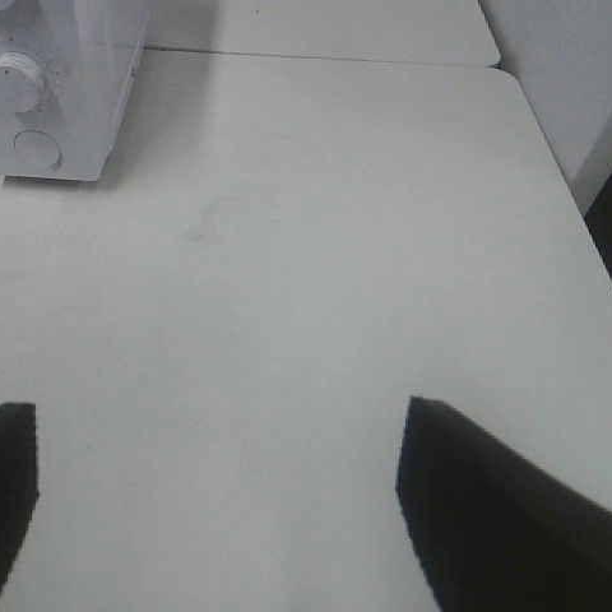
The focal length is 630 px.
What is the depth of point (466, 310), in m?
0.46
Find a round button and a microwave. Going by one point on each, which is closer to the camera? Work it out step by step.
Round button: pixel (36, 147), depth ≈ 49.9 cm
Microwave: pixel (24, 82), depth ≈ 43.9 cm
Comparison: 43.9 < 49.9
Closer: microwave
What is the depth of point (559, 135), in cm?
58.7
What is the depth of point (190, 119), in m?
0.61
